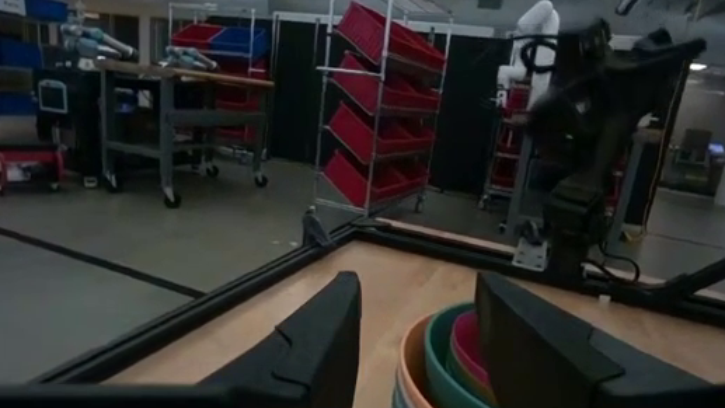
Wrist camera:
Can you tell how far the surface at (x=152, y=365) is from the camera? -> 0.41 m
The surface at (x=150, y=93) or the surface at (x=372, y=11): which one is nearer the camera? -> the surface at (x=372, y=11)
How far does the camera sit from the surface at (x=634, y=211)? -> 3.51 m
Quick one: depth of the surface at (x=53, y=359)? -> 1.53 m
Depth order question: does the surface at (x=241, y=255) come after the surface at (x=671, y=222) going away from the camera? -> no
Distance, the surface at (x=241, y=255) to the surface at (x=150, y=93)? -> 1.85 m
